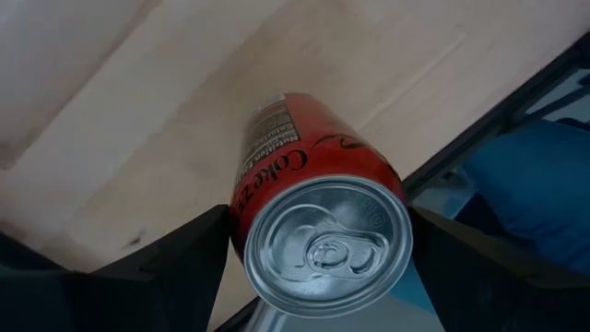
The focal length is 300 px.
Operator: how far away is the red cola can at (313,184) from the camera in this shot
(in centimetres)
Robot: About 8.7 cm.
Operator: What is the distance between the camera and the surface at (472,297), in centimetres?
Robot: Approximately 7.4 cm.
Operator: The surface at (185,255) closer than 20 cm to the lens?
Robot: Yes
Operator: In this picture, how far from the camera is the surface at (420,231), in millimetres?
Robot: Approximately 96 mm.
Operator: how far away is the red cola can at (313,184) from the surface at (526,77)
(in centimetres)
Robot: roughly 21.1 cm
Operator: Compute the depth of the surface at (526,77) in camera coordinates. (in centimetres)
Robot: Its depth is about 20.9 cm.
